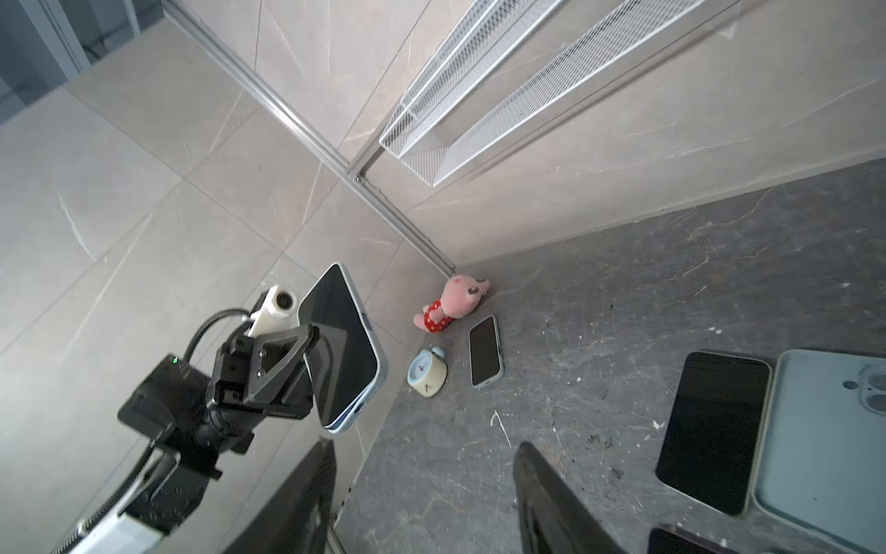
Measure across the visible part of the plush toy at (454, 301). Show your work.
True size: about 18.2 cm
Endpoints: (427, 331), (475, 279)
Apparent size = sqrt((475 - 427)^2 + (331 - 279)^2) = 71 px
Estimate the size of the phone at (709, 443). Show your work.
True size: about 14.4 cm
Endpoints: (698, 500), (728, 355)
Apparent size = sqrt((728 - 698)^2 + (500 - 355)^2) = 148 px
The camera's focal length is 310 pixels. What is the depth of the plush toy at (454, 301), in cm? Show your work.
Depth = focal length * true size / apparent size = 310 * 18.2 / 71 = 79.5 cm
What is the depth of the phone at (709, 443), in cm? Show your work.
Depth = focal length * true size / apparent size = 310 * 14.4 / 148 = 30.2 cm
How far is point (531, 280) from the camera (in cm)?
67.7
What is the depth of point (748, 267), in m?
0.383
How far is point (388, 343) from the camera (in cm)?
91.7
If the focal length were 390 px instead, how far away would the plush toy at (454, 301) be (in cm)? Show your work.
Depth = focal length * true size / apparent size = 390 * 18.2 / 71 = 100.0 cm
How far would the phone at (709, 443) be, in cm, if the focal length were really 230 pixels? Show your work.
Depth = focal length * true size / apparent size = 230 * 14.4 / 148 = 22.4 cm
